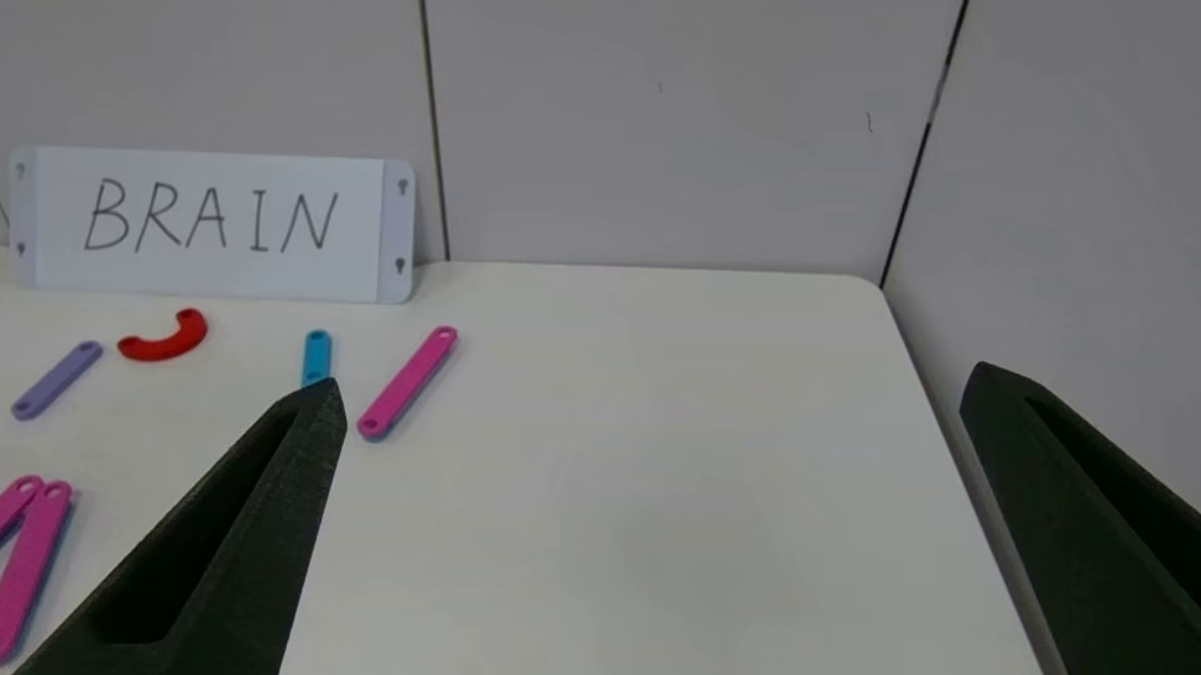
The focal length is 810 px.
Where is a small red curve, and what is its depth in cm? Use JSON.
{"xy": [171, 345], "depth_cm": 62.0}
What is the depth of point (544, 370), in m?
0.614
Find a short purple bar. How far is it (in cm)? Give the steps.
Position in the image: (56, 378)
Opposite edges: (16, 418), (98, 342)
Apparent span = √((98 − 16)² + (418 − 342)²) = 112 px
Actual span ≈ 8.4 cm
Depth = focal length × actual span / apparent span = 810 × 8.4 / 112 = 60.8 cm
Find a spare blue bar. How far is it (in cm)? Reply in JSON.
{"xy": [316, 354], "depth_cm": 61.0}
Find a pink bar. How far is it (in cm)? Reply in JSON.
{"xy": [406, 382], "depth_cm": 58.0}
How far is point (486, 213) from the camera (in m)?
0.698
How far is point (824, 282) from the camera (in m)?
0.713
